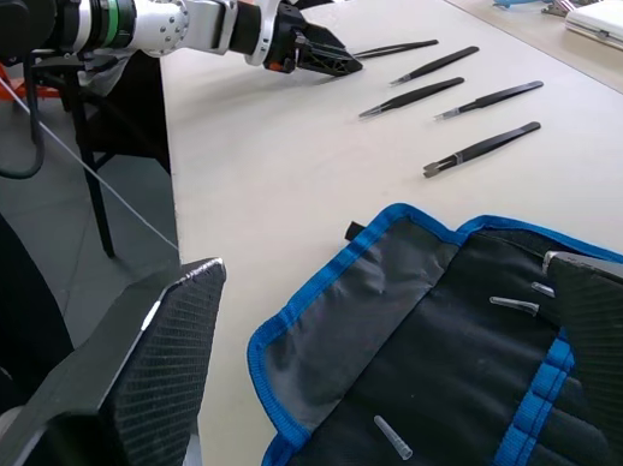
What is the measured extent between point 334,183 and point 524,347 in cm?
19.2

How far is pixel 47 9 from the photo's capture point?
339mm

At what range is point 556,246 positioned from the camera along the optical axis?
260 millimetres

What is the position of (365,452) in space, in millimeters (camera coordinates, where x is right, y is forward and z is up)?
(23, 204, -96)

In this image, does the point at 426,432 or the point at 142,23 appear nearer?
the point at 426,432

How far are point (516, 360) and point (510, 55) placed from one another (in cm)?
37.5

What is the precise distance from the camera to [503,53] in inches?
19.22

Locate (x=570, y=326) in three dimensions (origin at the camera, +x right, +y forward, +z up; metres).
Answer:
(0.050, 0.089, -0.018)

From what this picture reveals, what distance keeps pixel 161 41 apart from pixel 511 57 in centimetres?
34.5

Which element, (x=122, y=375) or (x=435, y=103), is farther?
(x=435, y=103)

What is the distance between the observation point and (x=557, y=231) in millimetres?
274

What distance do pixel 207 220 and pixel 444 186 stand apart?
6.95 inches

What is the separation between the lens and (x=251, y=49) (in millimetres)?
477

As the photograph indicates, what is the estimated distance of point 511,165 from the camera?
1.118ft

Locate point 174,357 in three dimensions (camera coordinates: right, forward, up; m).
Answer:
(-0.022, 0.076, -0.020)

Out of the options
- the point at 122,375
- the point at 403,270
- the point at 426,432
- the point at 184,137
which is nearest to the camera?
the point at 122,375

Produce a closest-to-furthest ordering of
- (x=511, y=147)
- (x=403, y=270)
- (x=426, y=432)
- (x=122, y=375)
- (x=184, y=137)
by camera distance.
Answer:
(x=122, y=375), (x=426, y=432), (x=403, y=270), (x=511, y=147), (x=184, y=137)

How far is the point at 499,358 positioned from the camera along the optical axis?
0.223 m

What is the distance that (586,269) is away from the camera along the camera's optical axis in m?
0.082

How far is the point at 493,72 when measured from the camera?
460mm

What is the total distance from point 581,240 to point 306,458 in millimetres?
190

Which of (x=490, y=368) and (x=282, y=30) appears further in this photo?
(x=282, y=30)

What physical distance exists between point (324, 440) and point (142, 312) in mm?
166
